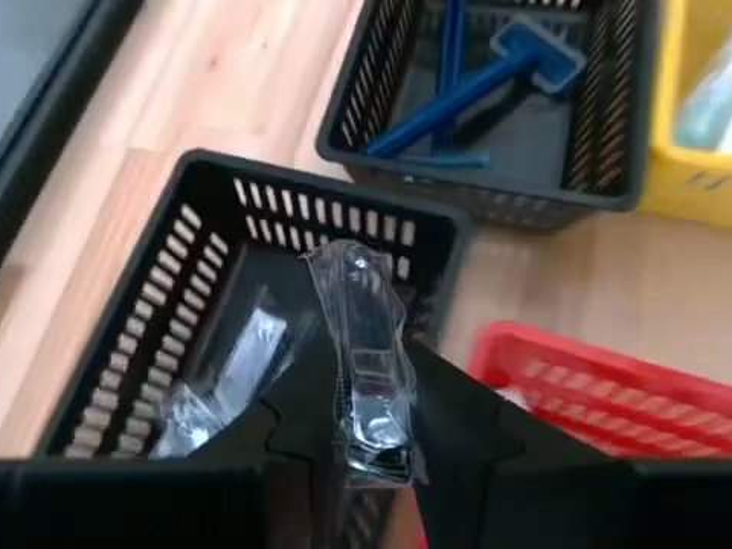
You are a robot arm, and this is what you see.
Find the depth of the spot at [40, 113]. 0.257 m
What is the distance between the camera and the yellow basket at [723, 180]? 0.181 m
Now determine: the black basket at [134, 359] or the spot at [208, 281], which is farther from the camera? The spot at [208, 281]
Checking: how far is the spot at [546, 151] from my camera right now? 0.241 m
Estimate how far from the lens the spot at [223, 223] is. 0.214 m
